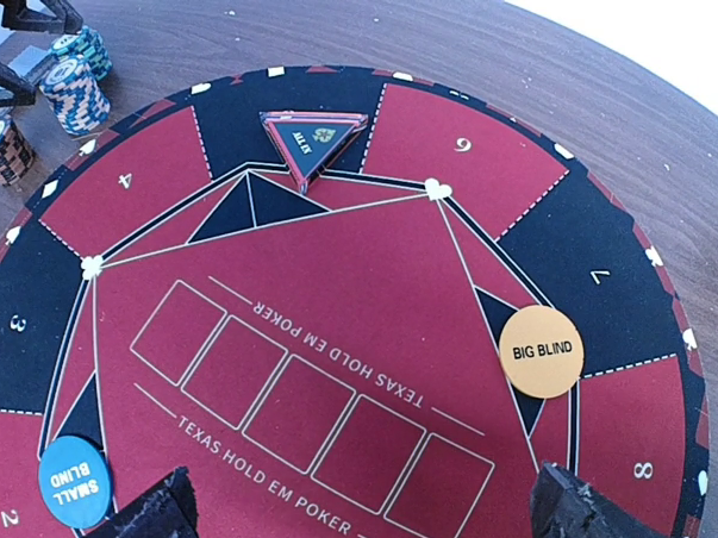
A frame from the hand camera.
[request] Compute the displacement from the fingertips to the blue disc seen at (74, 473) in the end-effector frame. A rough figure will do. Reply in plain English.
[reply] Move the gripper 15 cm left, 6 cm down and 4 cm forward.
